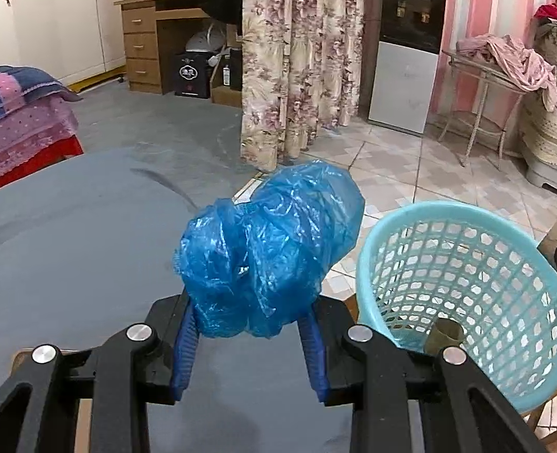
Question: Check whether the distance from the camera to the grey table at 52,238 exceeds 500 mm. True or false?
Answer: false

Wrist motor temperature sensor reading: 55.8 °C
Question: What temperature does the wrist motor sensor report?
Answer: The wrist motor sensor reports a temperature of 55.8 °C.

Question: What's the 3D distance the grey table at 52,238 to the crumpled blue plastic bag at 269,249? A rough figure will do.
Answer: about 288 mm

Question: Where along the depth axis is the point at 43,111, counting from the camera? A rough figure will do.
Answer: about 894 mm

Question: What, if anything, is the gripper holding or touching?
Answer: The gripper is holding a crumpled piece of blue plastic that resembles a bag.

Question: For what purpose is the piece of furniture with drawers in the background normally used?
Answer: It is normally used for storing items in its drawers.

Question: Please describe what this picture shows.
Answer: The picture shows a gripper with dark fingers holding crumpled blue plastic above a grey tabletop, with a perforated light turquoise basket to the right and a room with floral curtains and furniture behind.

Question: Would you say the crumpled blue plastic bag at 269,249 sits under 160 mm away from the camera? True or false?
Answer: true

